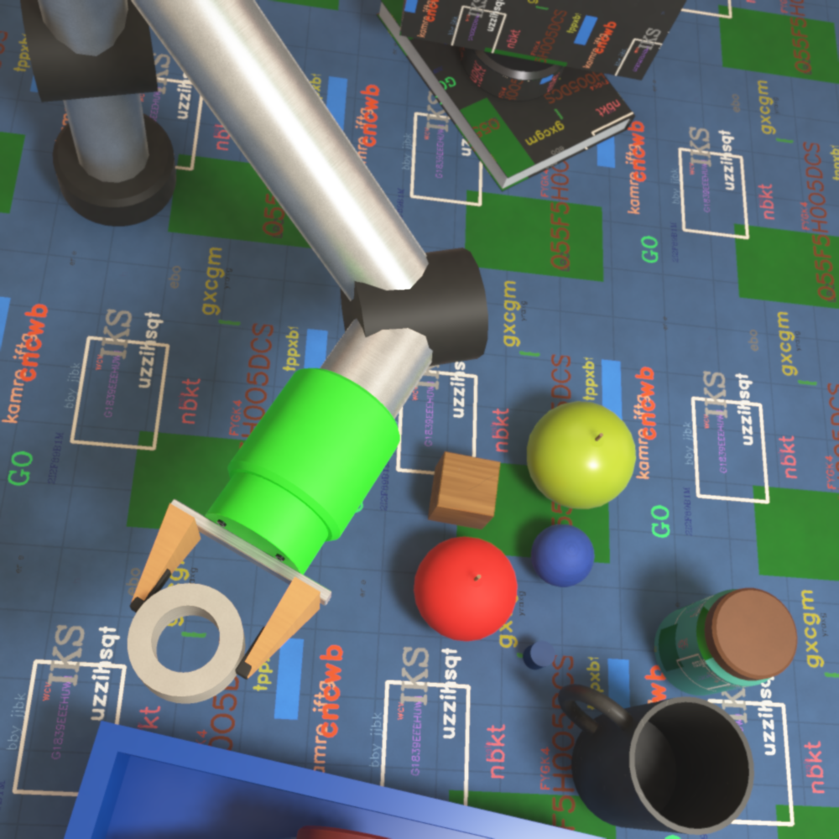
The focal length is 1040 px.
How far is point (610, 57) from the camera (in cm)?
79.0
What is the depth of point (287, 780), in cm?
58.2
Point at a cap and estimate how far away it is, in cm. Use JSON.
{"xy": [539, 655], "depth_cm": 68.3}
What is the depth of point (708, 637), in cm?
63.5
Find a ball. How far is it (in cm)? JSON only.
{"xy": [562, 555], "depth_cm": 68.7}
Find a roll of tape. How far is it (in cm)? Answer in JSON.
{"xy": [170, 610], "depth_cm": 49.7}
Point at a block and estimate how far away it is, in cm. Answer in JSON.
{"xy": [464, 491], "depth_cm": 69.4}
